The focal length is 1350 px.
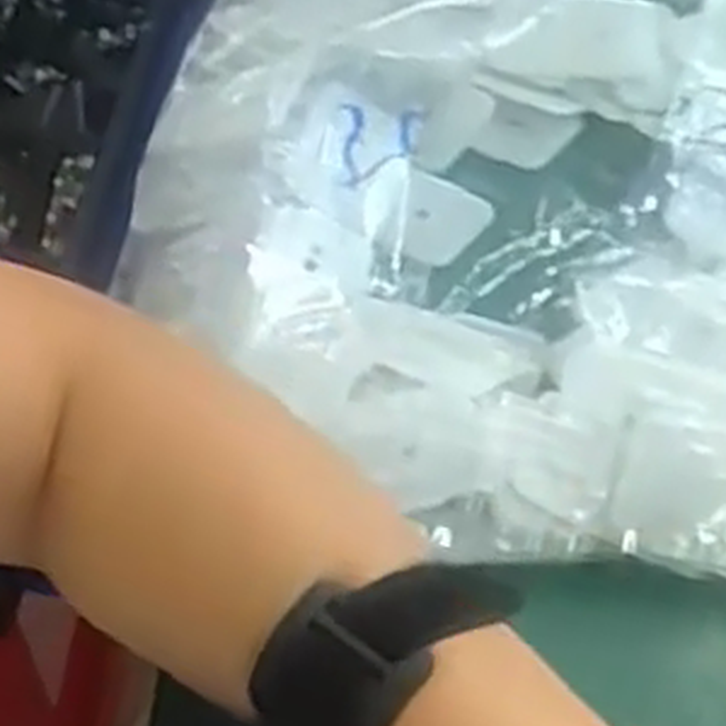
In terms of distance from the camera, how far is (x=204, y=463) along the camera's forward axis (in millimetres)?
322

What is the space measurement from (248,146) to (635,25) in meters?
0.178

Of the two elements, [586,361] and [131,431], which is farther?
[586,361]

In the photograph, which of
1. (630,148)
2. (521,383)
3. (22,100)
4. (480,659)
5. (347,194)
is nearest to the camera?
(480,659)

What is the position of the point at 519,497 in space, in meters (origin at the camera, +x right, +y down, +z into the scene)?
(0.047, 0.041, 0.410)

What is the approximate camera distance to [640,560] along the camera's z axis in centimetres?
40.5

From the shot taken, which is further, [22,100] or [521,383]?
[22,100]

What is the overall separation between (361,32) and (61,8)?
1.324 ft

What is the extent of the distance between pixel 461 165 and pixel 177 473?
0.848 feet

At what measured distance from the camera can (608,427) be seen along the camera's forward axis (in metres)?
0.420

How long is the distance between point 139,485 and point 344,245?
18.4 cm

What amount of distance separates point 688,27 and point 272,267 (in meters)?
0.222

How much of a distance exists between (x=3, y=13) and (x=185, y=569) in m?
0.627

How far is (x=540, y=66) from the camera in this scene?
1.830ft

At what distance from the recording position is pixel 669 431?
0.407 metres

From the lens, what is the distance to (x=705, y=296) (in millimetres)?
456

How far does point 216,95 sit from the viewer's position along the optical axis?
1.808 ft

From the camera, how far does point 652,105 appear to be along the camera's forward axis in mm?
552

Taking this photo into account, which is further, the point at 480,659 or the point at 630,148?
the point at 630,148

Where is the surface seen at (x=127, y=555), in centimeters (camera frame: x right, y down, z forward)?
(-5.9, 4.8, 33.2)

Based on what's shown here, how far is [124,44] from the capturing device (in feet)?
2.846

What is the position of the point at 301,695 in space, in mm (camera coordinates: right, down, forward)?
(-14, 74, 296)

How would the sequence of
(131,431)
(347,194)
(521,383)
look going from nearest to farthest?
(131,431) → (521,383) → (347,194)
